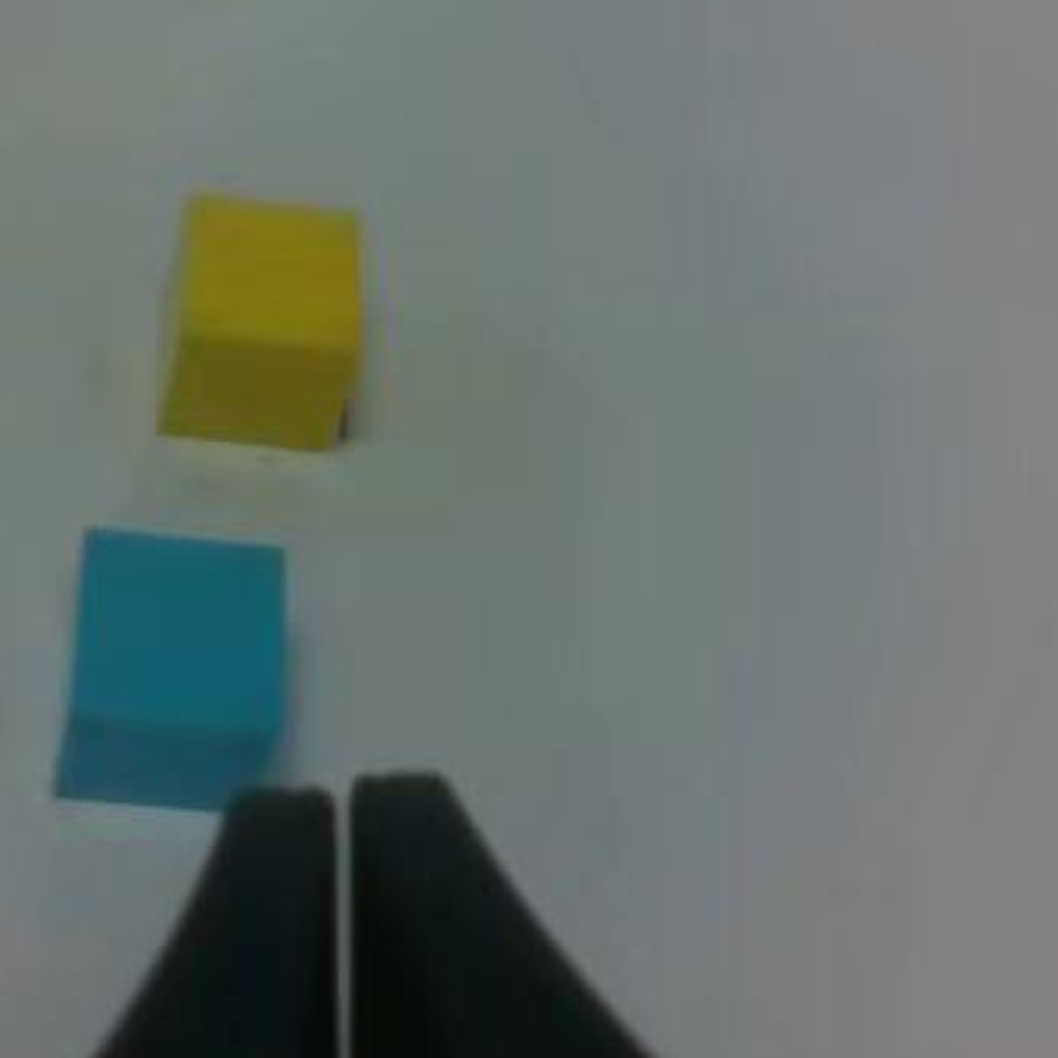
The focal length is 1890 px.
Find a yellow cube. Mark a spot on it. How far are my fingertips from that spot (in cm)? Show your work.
Where the fingertips would meet: pixel (301, 872), depth ≈ 12.0 cm
Yellow cube: pixel (266, 318), depth ≈ 40.8 cm
Ahead = object depth − fingertip depth = 40.8 − 12.0 = 28.8 cm
Right of the fingertips ≈ -0.2 cm
Down from the fingertips ≈ -4.7 cm
Total distance = √(ahead² + right² + down²) = √(28.8² + (-0.2)² + (-4.7)²) = 29.2 cm
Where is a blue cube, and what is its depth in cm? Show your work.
Position in the image: (175, 695)
Edges: (163, 804), (191, 538)
Size in the image = √((191 − 163)² + (804 − 538)²) = 267 px
Physical size ≈ 5.3 cm
Distance = focal length × physical size ÷ size in the image = 1890 × 5.3 ÷ 267 = 37.5 cm
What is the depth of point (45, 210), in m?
0.469
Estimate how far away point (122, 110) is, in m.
0.495
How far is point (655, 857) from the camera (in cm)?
39.4
